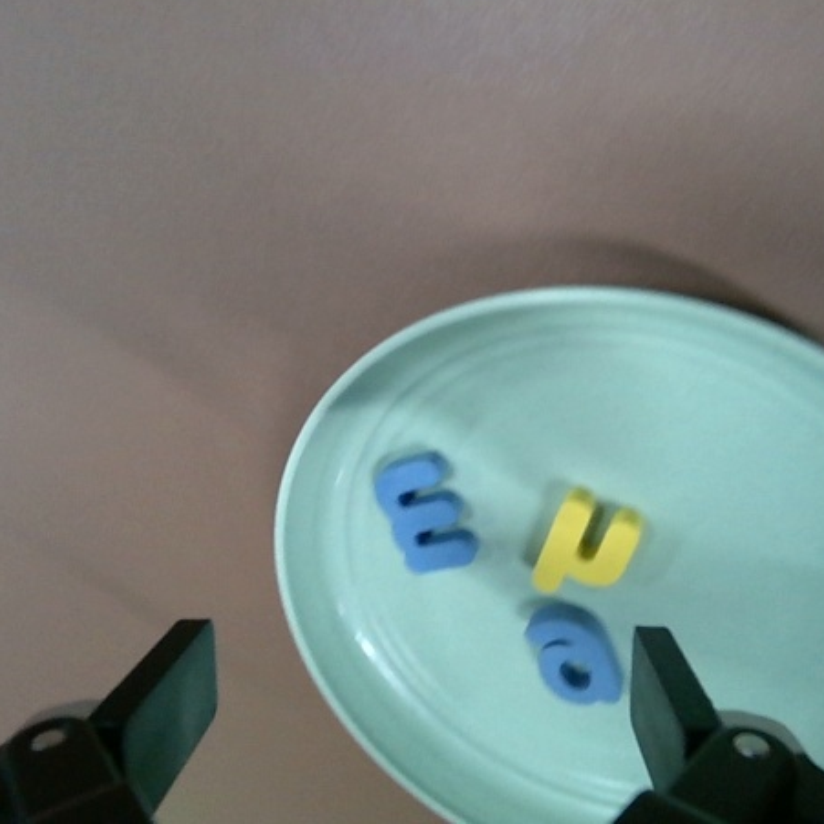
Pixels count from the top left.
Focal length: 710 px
<question>Along the gripper's pointing direction, how far is the fingertip plane from the green plate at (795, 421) in mm?</question>
<answer>Approximately 14 millimetres.</answer>
<question>What's the remaining forward stroke to the blue E-like letter at (424, 512) in mm?</question>
<answer>Approximately 54 millimetres.</answer>
<question>how should the end effector move to reach the yellow hooked letter at (565, 541), relative to itself
Measure in mm.</question>
<answer>Right: 37 millimetres, up: 17 millimetres and forward: 38 millimetres.</answer>
<question>Am I, at my fingertips, closer than 30 millimetres to the rounded blue letter at (576, 651)? (yes/no)</question>
<answer>No.</answer>
<question>left shift needed to align gripper with the green plate? (yes/no)</question>
<answer>No.</answer>
